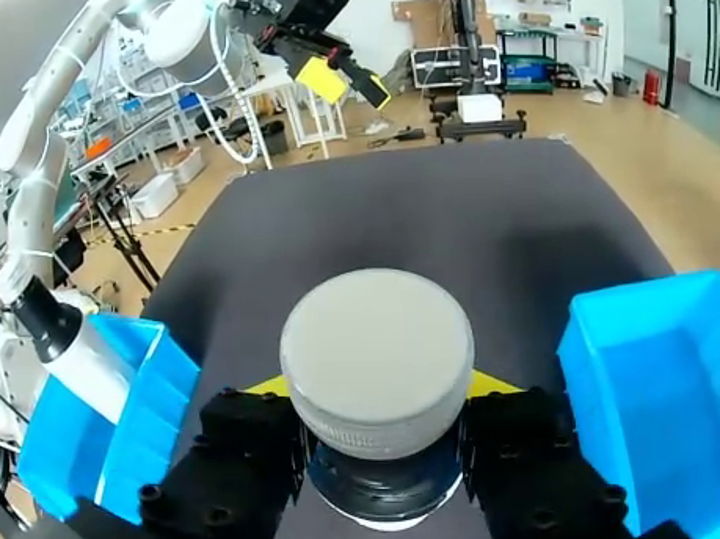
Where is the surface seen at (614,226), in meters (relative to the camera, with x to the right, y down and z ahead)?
(0.313, -0.050, 0.321)

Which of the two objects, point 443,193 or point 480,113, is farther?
point 480,113

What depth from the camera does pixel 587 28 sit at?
2531mm

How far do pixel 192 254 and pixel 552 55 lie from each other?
13.882ft

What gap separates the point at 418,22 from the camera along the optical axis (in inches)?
110.51

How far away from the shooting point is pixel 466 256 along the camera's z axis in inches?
13.80

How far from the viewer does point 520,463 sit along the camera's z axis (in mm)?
64

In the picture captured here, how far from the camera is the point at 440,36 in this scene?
2.849 meters

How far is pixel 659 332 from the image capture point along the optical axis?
7.92 inches

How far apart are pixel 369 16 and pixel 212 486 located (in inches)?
162.68

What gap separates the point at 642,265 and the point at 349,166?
47.8cm

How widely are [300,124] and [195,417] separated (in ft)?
9.464

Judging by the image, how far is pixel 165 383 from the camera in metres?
0.256

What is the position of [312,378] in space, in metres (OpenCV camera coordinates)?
(-0.011, 0.025, 0.073)

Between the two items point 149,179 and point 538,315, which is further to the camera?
point 149,179

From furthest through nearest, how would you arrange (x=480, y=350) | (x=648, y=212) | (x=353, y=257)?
(x=648, y=212) > (x=353, y=257) > (x=480, y=350)

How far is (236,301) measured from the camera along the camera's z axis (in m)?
0.376

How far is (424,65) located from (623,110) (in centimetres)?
215.2

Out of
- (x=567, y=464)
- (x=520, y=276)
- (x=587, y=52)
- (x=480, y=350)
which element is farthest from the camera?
(x=587, y=52)

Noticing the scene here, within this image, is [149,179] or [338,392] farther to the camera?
[149,179]

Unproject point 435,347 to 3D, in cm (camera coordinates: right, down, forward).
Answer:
(1.7, 1.8, 7.4)

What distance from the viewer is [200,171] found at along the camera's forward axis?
294.0cm

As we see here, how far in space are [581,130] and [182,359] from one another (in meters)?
2.896
